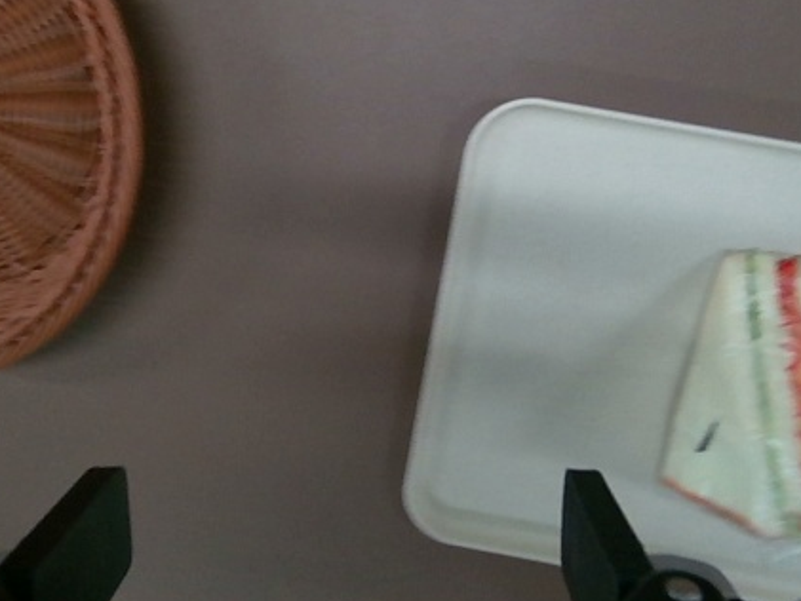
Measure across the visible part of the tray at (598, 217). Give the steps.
Real size ≈ 24.8 cm
Edge pixels: (707, 562), (778, 142)
Apparent size = √((778 - 707)² + (562 - 142)²) = 426 px
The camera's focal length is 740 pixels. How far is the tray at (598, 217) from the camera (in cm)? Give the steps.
Depth = focal length · real size / apparent size = 740 · 24.8 / 426 = 43.1 cm
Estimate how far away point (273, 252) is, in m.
0.419
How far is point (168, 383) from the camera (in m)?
0.444
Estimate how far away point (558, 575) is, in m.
0.447
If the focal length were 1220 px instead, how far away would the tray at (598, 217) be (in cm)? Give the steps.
Depth = focal length · real size / apparent size = 1220 · 24.8 / 426 = 71.0 cm
